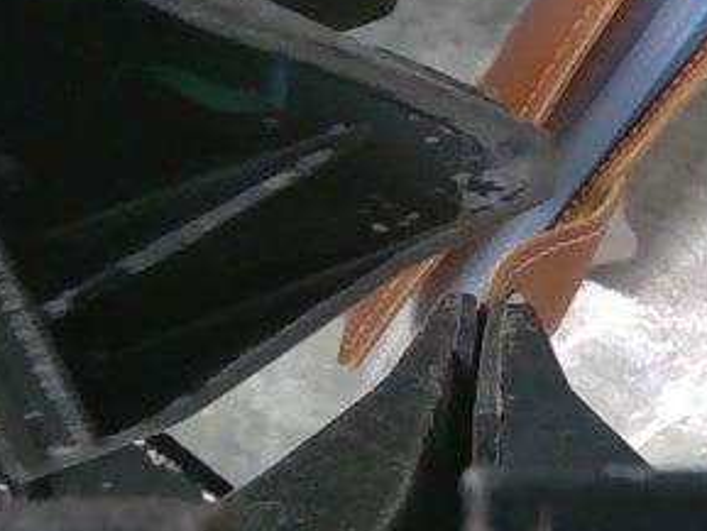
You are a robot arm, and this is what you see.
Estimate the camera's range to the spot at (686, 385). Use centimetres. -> It's about 24.3 centimetres away.
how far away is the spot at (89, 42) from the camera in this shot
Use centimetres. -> Somewhere near 13.1 centimetres.
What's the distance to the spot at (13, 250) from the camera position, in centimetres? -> 13.3 centimetres or so.
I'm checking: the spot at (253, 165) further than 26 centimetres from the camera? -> no
